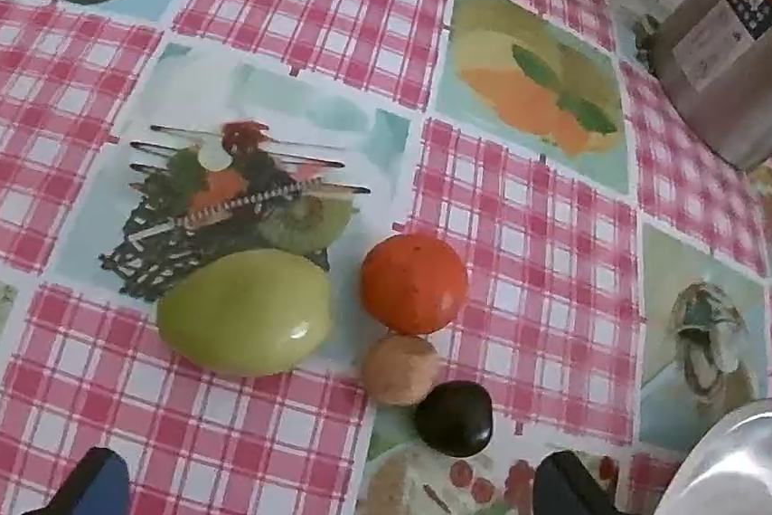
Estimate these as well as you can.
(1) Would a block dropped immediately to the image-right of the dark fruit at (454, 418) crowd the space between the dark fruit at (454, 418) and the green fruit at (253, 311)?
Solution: no
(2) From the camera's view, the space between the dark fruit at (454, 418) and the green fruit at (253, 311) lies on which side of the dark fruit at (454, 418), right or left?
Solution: left
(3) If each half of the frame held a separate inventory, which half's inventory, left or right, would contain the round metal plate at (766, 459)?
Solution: right
